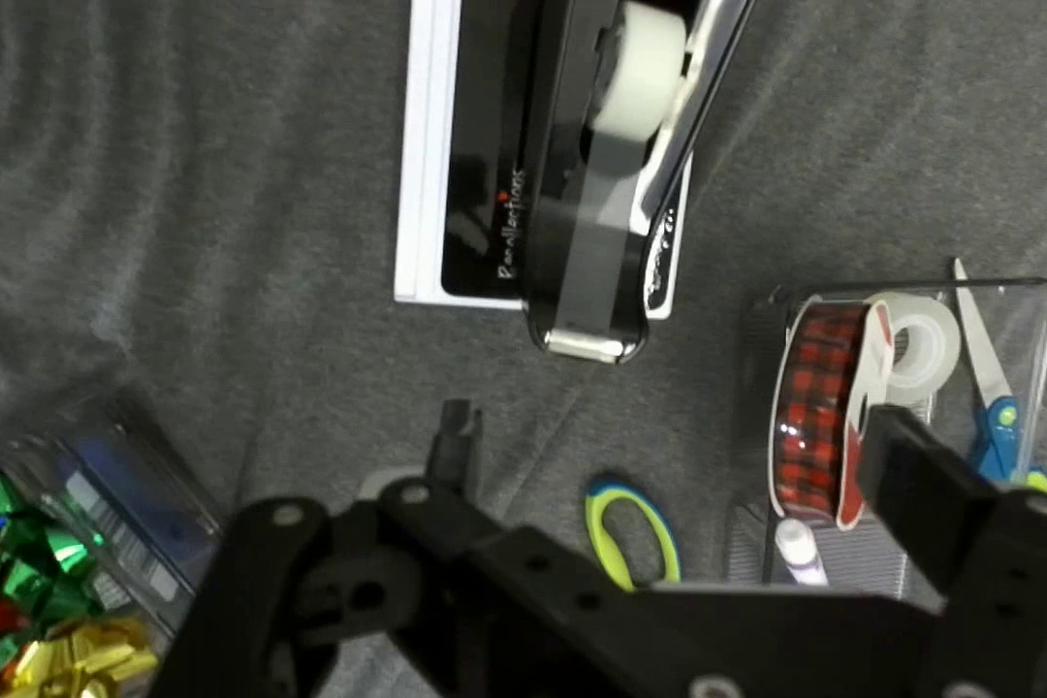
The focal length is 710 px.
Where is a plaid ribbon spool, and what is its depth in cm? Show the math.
Location: (822, 360)
Endpoints: (797, 517), (831, 303)
Size in pixels = sqrt((831 - 797)**2 + (517 - 303)**2) = 217 px
True size ~ 9.1 cm
Depth = focal length * true size / size in pixels = 710 * 9.1 / 217 = 29.8 cm
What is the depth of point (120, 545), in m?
0.23
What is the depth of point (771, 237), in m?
0.34
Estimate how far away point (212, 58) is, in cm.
27.8
